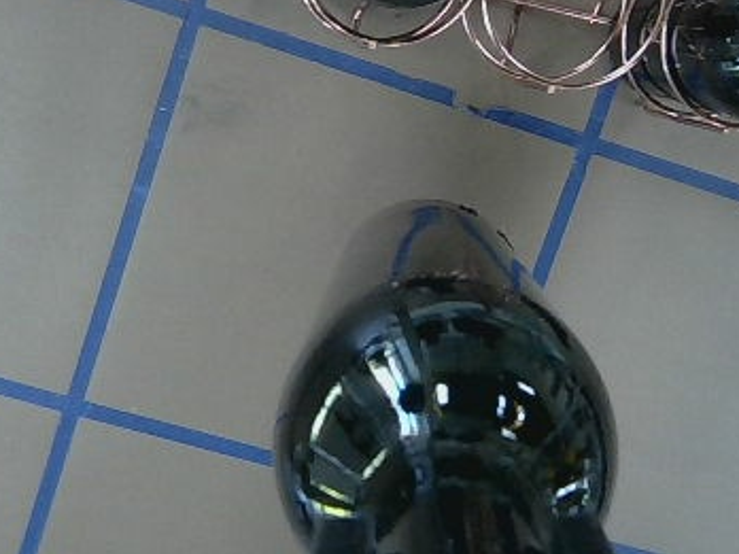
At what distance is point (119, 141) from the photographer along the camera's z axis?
551 mm

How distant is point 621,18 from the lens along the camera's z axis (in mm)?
500

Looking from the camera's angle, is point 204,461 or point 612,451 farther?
point 204,461

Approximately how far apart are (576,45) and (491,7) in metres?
0.054

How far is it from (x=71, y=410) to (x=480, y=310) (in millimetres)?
436

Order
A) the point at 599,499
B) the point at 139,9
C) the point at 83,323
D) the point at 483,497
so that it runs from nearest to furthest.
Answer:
the point at 483,497, the point at 599,499, the point at 139,9, the point at 83,323

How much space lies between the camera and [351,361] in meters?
0.203

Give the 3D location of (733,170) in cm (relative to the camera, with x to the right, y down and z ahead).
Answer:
(21.8, -6.3, 57.9)

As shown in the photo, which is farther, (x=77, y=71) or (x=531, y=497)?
(x=77, y=71)

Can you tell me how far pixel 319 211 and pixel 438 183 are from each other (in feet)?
0.233

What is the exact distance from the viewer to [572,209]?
57.8 cm

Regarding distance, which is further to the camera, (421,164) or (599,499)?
(421,164)

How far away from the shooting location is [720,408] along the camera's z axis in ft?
2.023

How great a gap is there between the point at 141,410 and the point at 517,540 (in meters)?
0.470

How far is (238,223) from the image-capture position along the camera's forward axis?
0.567 m

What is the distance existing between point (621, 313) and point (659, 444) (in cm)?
9.1

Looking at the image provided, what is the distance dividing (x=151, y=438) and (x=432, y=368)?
43.1 centimetres

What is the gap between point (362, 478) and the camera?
0.190 meters

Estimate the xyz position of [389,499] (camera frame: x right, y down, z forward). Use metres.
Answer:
(0.004, 0.038, 0.173)

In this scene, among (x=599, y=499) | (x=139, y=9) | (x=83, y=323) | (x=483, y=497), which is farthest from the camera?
(x=83, y=323)

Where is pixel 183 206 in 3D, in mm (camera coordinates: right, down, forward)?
(-106, -40, 563)

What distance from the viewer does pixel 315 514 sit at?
0.198 metres

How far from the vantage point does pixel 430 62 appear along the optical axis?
1.808 ft
